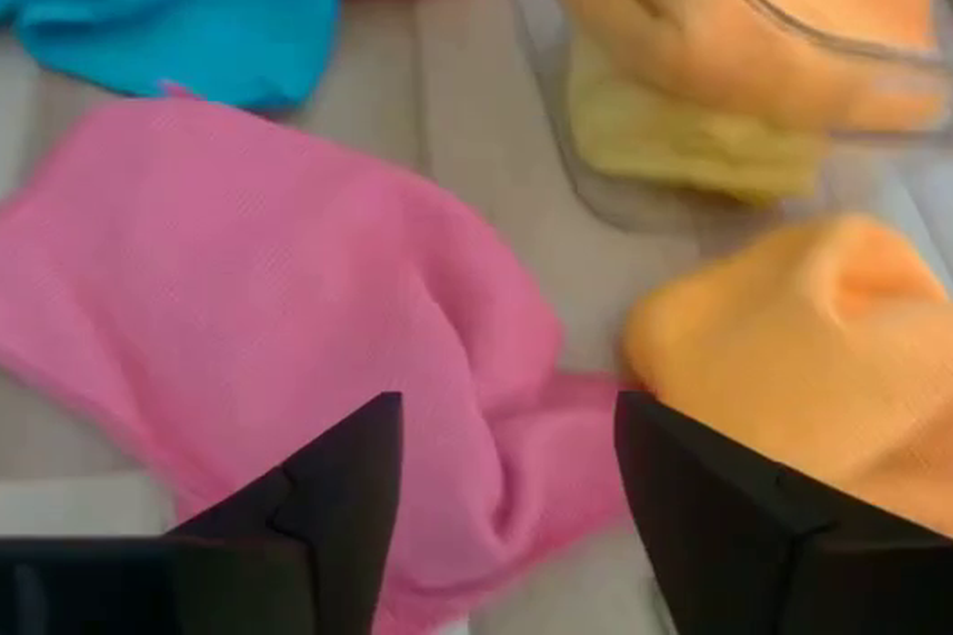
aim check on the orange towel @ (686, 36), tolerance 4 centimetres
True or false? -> False.
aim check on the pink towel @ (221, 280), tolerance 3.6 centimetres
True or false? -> False.
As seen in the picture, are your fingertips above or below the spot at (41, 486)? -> Above.
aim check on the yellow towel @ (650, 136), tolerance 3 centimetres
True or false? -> False.
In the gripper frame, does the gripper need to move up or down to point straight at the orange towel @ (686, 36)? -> Up.
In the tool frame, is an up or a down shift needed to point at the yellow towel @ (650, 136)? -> Up.
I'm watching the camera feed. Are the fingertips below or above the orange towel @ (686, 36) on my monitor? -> Below.
